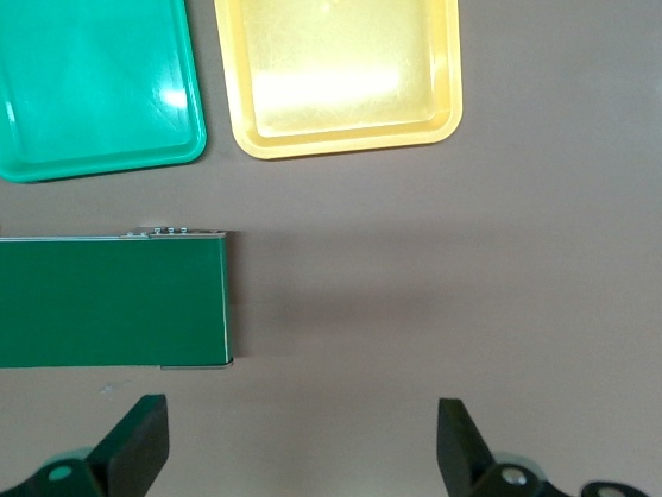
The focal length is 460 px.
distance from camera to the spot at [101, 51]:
52.6 cm
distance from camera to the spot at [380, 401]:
62.3 cm
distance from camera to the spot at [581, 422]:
63.4 cm
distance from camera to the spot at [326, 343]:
60.4 cm
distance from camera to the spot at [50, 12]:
51.6 cm
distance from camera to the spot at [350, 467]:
64.5 cm
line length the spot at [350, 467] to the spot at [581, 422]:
32.9 cm
